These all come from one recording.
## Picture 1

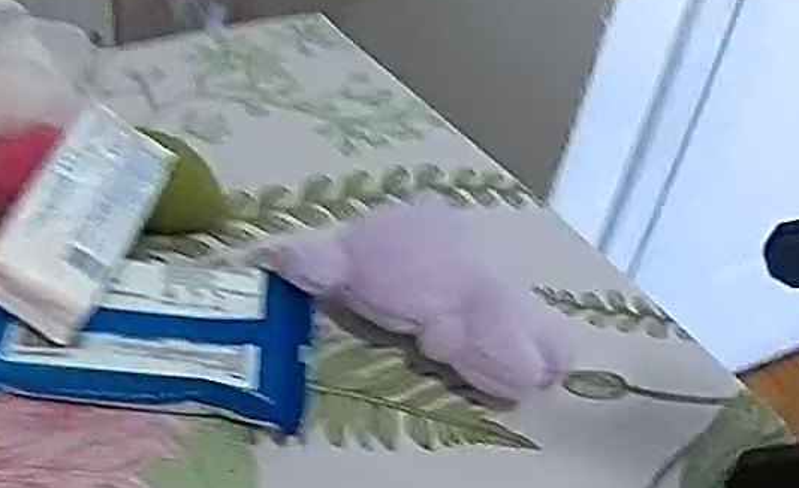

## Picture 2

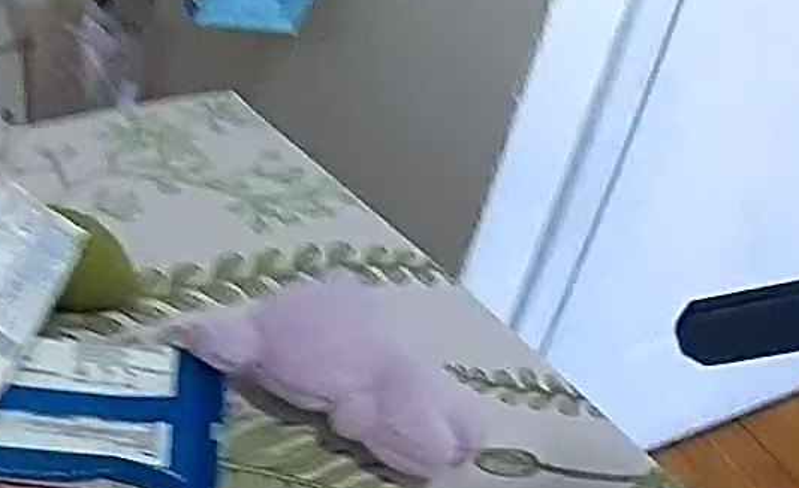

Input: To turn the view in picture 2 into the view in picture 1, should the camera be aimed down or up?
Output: Down.
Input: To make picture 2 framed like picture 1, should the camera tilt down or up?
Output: Down.
